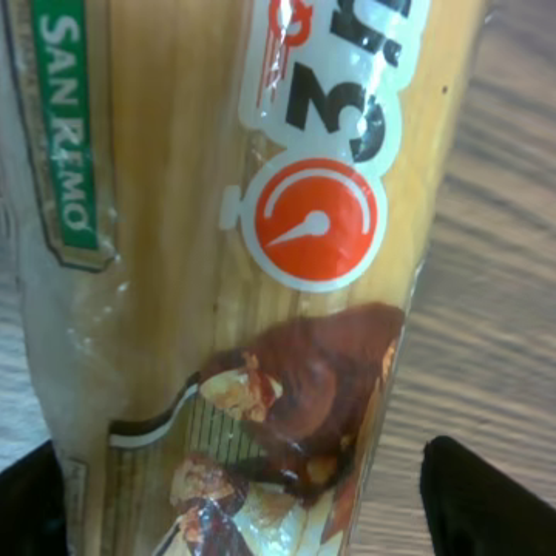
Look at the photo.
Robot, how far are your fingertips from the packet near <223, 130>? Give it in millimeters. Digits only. 63
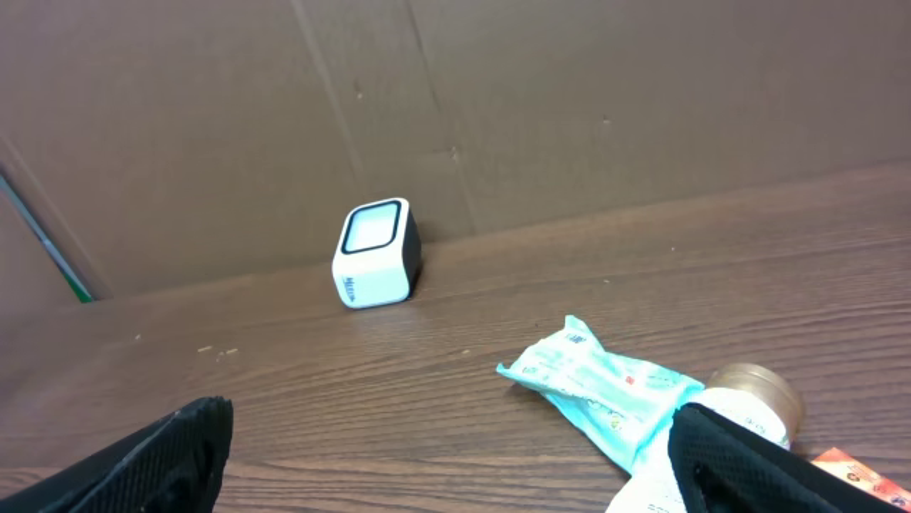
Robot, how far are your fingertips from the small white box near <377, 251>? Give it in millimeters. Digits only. 445
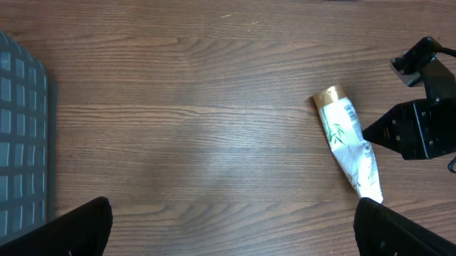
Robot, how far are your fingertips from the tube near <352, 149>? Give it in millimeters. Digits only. 336
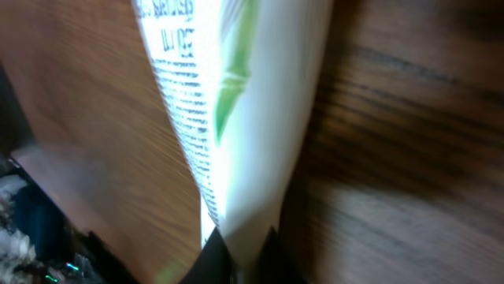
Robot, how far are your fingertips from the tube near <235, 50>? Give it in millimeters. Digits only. 65
